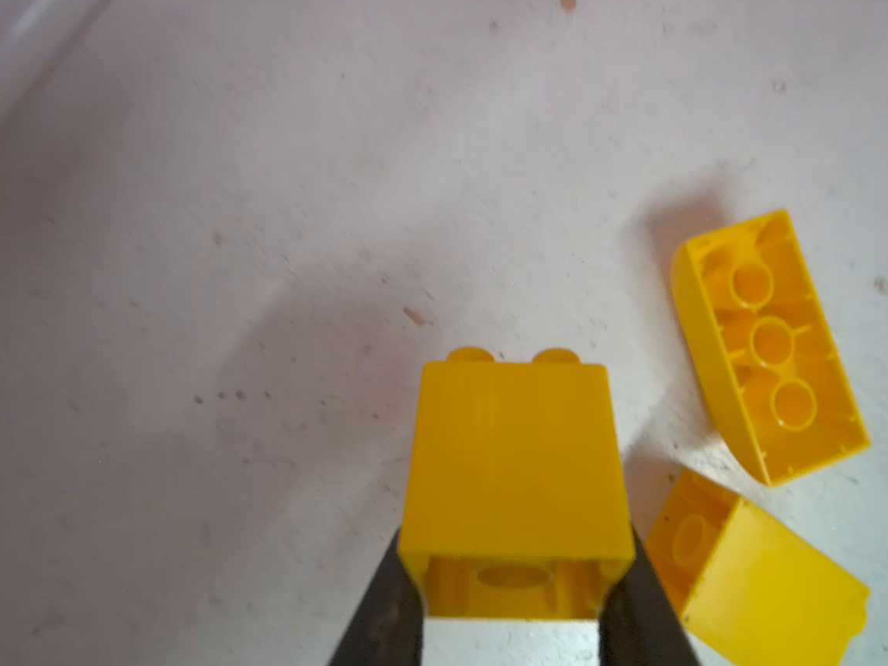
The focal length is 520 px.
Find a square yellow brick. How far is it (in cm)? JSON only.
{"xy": [517, 543], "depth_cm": 7.1}
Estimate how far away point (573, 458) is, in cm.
7.9
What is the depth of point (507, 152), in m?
0.17
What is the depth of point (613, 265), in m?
0.16
